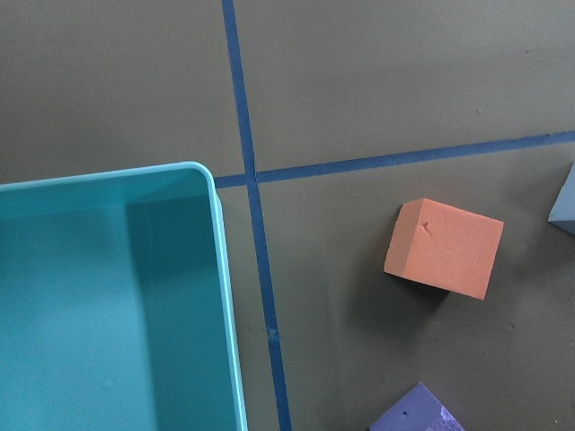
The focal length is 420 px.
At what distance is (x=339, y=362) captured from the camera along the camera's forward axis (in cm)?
36.0

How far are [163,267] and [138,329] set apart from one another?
0.056 m

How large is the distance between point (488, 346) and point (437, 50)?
0.264 meters

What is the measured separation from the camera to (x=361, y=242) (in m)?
0.363

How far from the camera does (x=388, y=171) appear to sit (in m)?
0.366

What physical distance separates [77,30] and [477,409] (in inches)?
18.83

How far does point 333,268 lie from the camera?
0.362 metres

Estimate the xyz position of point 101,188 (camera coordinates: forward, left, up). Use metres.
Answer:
(0.285, 0.128, 0.020)

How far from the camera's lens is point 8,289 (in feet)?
1.152

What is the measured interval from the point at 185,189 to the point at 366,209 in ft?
0.505

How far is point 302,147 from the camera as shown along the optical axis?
0.364 m

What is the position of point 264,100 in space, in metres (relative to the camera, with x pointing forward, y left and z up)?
(0.365, 0.020, 0.103)

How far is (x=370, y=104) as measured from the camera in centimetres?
36.8

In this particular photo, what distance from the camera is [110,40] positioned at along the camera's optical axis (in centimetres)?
36.2

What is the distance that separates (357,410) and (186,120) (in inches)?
11.42

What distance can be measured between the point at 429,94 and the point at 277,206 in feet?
0.551

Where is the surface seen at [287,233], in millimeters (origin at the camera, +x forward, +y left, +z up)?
(362, 0, -14)

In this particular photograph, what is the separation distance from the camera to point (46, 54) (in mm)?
360
